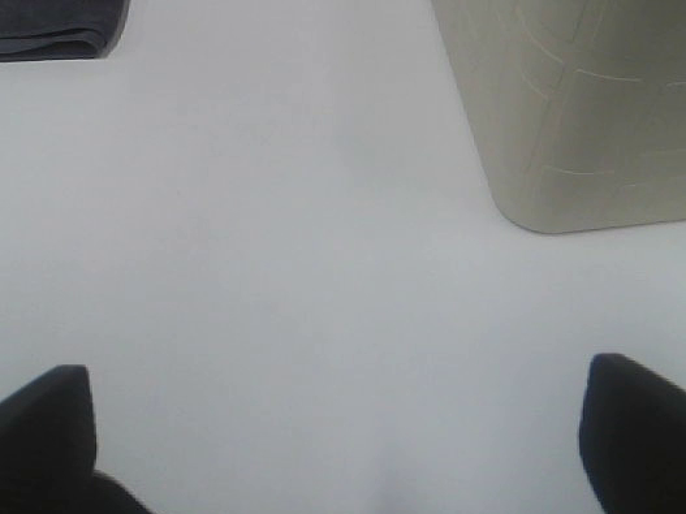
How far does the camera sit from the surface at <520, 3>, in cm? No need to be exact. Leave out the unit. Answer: 29
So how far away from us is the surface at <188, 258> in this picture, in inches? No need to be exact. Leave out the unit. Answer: 16
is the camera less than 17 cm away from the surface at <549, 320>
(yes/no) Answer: No.
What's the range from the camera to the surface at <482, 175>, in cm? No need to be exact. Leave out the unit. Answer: 42
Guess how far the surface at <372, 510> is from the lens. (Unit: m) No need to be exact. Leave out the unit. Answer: 0.32
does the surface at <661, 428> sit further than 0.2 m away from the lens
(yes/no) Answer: No.
